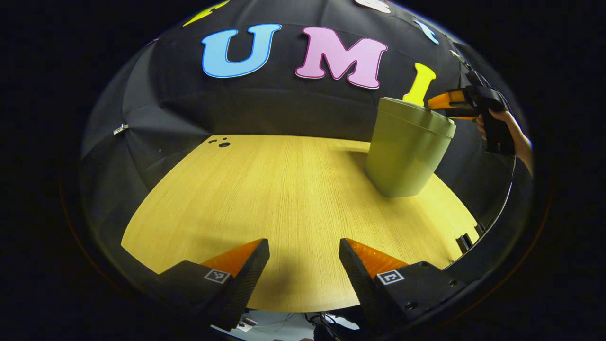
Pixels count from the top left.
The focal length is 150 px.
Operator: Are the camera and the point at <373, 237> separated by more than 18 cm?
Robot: yes
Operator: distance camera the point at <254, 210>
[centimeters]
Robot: 32 cm
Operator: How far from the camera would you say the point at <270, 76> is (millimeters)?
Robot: 459 mm
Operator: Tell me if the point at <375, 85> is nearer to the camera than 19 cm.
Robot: no
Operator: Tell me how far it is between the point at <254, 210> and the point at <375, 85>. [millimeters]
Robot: 645 mm
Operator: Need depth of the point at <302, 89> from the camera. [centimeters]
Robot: 51 cm
